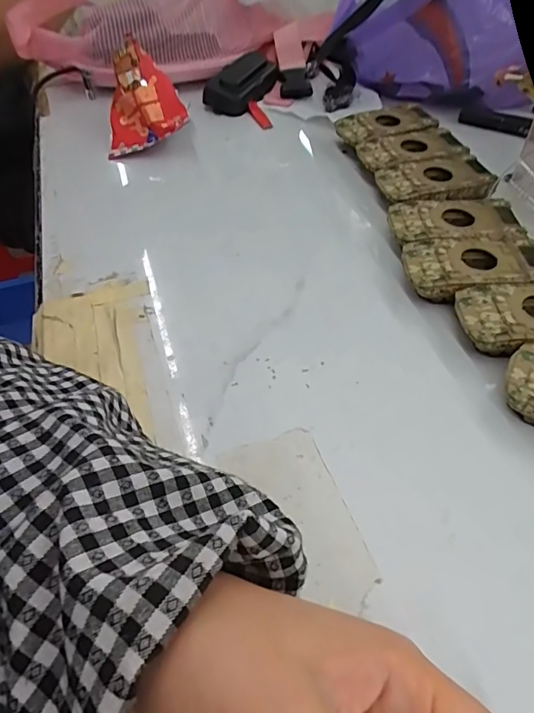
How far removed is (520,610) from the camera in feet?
0.714

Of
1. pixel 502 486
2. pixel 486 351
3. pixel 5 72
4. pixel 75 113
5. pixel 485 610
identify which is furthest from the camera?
pixel 5 72

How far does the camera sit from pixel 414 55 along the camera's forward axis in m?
0.511

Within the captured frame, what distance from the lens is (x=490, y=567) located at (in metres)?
0.229

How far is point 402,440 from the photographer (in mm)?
272

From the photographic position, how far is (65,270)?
370 mm

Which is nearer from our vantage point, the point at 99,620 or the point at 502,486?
the point at 99,620

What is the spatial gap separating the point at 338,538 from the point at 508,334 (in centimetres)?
16.3

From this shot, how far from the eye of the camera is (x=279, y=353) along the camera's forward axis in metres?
0.312

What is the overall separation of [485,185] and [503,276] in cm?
11.5

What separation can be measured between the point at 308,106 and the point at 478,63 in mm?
179

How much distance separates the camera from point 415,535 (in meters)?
0.238

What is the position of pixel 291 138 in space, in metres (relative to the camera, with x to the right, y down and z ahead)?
(0.027, -0.247, 0.540)

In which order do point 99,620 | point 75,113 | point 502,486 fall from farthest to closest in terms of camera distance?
point 75,113 > point 502,486 > point 99,620

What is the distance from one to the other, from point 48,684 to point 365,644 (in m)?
0.087

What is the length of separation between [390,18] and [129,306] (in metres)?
0.401

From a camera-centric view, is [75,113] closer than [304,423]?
No

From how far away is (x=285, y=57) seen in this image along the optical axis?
0.576 m

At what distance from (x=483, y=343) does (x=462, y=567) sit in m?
0.134

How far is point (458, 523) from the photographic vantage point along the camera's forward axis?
0.792ft

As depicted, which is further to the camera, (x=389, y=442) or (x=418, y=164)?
(x=418, y=164)

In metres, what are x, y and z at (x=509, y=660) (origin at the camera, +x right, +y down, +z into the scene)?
(0.104, 0.131, 0.205)

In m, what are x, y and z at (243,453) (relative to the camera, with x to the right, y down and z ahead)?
(-0.013, 0.054, 0.265)
